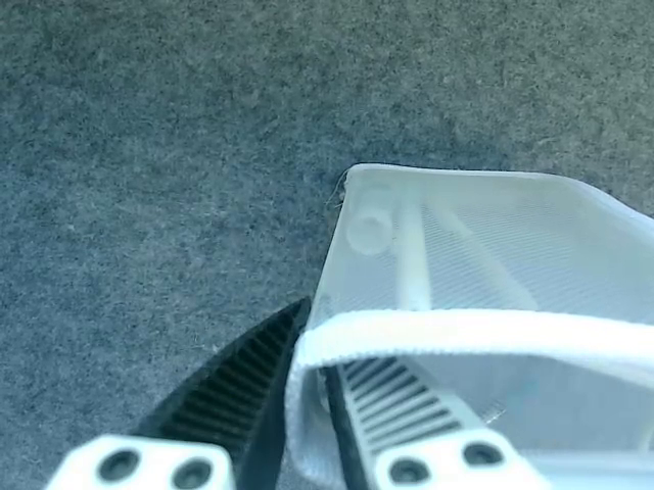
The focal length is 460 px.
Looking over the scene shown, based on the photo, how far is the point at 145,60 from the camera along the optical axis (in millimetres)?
262

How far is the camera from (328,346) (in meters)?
0.098

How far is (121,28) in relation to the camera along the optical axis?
0.261 meters

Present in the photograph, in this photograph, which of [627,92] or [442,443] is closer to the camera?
[442,443]

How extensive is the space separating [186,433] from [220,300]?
7.42 inches

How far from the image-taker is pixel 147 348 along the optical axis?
0.862 ft

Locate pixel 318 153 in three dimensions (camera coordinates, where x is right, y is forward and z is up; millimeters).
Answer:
(-9, 268, 54)

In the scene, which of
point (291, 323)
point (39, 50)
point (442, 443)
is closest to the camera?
point (442, 443)

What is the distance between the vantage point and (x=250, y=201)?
0.874 feet

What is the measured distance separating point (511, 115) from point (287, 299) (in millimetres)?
171

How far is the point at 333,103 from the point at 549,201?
0.131 metres

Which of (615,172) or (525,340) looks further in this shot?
(615,172)

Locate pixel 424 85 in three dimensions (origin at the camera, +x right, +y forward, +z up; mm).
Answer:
(53, 272, 95)

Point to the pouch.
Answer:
(491, 256)

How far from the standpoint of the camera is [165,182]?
0.263 meters

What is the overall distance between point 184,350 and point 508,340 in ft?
0.708

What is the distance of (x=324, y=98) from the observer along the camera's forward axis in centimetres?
26.8

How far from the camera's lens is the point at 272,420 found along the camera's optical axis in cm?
9.4
